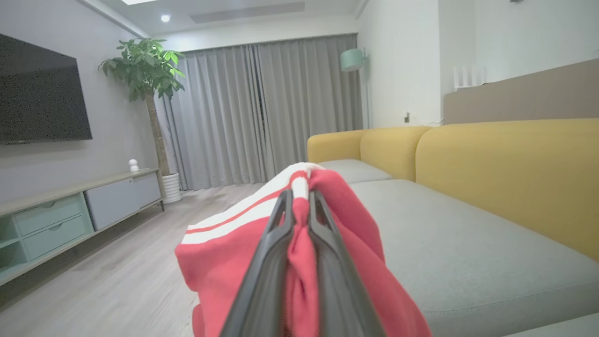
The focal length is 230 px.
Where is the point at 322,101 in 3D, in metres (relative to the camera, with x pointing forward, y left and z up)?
(3.438, -0.340, 1.159)

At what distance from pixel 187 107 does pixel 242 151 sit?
102.7 centimetres

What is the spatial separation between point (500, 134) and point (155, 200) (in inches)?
110.49

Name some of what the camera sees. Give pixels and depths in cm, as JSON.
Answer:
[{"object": "wooden floor", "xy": [117, 281], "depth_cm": 127.5}, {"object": "low cabinet", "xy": [61, 216], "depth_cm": 140.5}, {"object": "potted plant", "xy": [145, 70], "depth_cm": 249.7}]

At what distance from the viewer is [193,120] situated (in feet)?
11.17

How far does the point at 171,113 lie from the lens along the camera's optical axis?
3.37 m

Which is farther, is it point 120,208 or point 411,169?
point 120,208

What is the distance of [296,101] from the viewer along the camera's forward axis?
3427 mm

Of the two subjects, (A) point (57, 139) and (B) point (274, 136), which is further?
(B) point (274, 136)

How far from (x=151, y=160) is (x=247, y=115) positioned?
4.693 ft

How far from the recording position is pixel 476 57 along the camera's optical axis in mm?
1583

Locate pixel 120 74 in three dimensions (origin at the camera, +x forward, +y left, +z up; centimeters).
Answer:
(242.1, 196.0, 114.5)

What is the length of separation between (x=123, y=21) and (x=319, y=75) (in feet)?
8.31

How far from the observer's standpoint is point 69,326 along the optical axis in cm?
94.9

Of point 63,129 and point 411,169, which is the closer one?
point 411,169

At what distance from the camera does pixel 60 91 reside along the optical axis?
1.72 m

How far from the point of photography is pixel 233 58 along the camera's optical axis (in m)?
3.29

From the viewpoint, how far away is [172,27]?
3048mm
